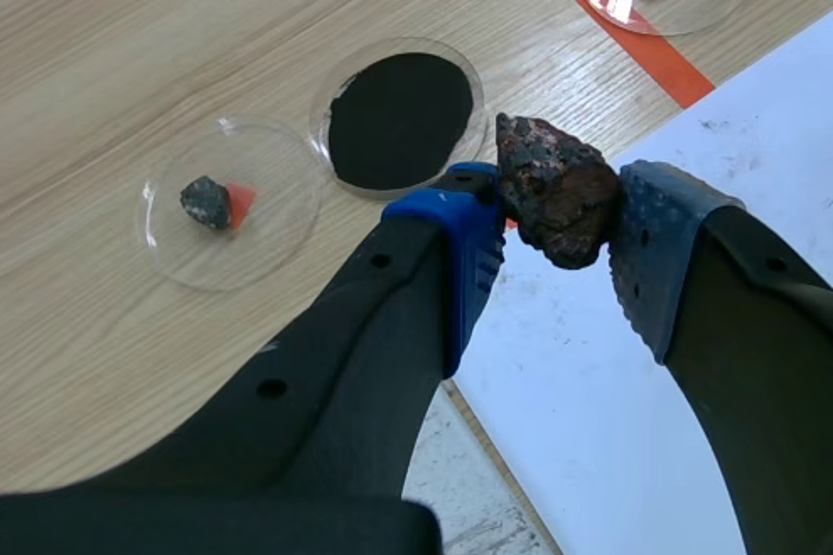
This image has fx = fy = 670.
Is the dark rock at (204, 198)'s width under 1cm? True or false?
false
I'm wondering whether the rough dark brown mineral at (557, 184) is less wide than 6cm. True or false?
true
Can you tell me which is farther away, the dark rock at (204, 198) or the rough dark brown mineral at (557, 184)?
The dark rock is farther.
